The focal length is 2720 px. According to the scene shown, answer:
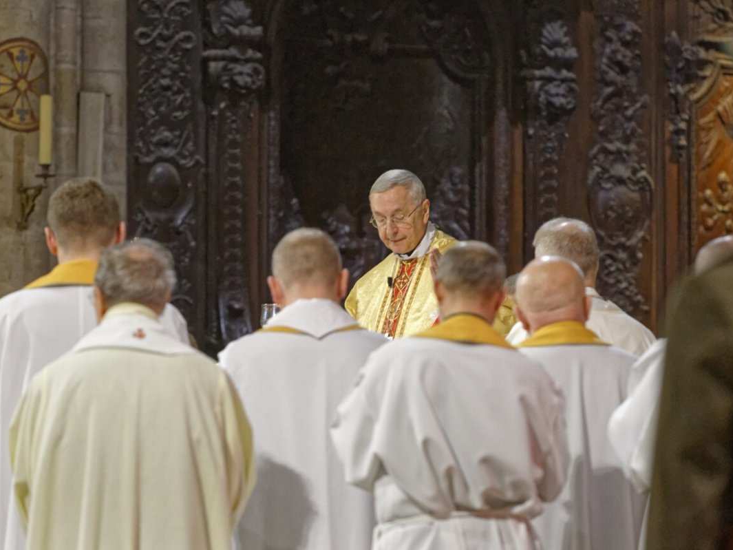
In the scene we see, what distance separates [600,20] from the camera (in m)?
17.9

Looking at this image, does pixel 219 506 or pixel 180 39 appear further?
pixel 180 39

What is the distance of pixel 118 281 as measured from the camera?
820cm

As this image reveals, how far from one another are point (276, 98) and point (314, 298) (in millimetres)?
7819

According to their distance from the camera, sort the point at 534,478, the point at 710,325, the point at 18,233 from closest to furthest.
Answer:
the point at 710,325 → the point at 534,478 → the point at 18,233

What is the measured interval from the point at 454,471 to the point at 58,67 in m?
8.65

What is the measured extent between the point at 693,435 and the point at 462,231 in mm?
14090

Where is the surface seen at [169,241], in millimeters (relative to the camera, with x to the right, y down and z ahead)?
(-1163, -199, 16099)

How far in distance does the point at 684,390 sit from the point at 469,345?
414 centimetres

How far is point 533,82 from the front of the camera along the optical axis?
1751 centimetres

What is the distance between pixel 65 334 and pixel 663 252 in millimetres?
9301

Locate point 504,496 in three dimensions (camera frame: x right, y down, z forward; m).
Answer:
(0.40, 0.63, 7.80)

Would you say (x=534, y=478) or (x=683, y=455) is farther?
(x=534, y=478)

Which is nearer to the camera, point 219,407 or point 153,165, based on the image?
point 219,407

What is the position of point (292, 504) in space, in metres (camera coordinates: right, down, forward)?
(-0.25, 0.78, 9.31)

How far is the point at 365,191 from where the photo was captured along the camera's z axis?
17.5 m

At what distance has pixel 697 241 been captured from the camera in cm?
1848

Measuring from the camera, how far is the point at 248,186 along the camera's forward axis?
16.5m

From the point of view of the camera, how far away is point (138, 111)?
16193 millimetres

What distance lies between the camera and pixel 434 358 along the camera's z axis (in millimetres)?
7788

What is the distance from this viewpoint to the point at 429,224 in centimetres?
1369

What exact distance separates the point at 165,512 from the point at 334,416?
0.96 meters

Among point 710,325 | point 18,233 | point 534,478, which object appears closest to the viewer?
point 710,325
